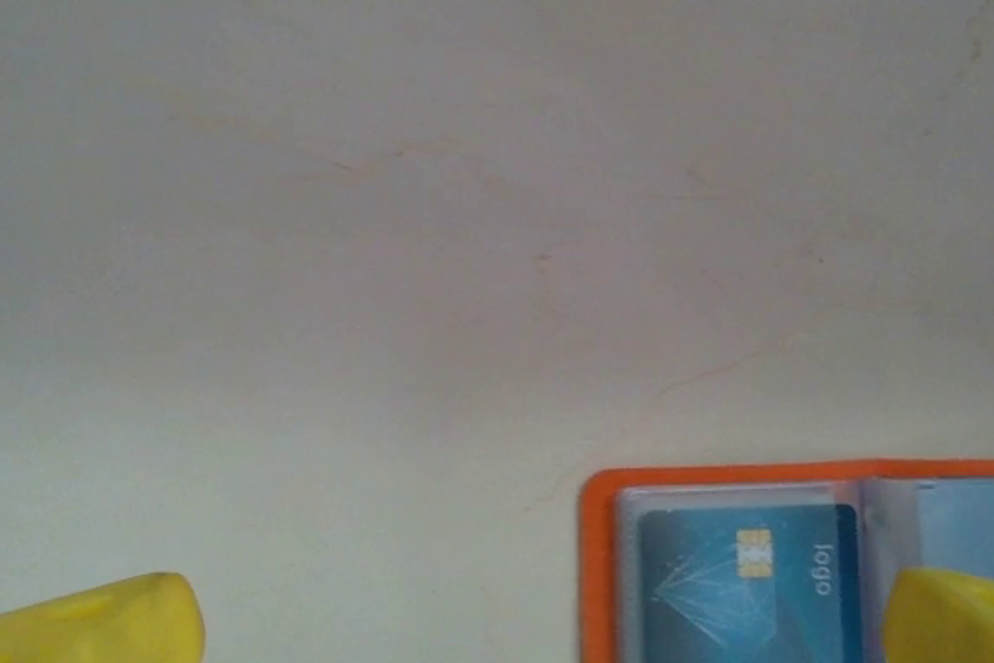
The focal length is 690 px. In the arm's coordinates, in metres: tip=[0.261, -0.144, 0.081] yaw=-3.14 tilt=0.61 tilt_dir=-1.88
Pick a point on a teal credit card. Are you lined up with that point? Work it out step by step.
Teal credit card: at (742, 653)
Spot straight below the gripper: (480, 540)
Gap right in the image ≈ 0.058 m
Gap up in the image ≈ -0.026 m
Image right, in the arm's axes = (cos(yaw), sin(yaw)) = (cos(-3.14), sin(-3.14)) = (-1.000, -0.002)
Image up, in the arm's axes = (-sin(yaw), cos(yaw)) = (0.002, -1.000)
Move = gap right · image right + gap up · image up = 0.058 · (-1.000, -0.002) + (-0.026) · (0.002, -1.000) = (-0.058, 0.026) m
New position = tip + move = (0.261, -0.144) + (-0.058, 0.026) = (0.203, -0.118) m
Length of the move = √((-0.058)² + 0.026²) = 0.064 m
Lined up (within 0.02 m)? 0.064 ≥ 0.02, so no
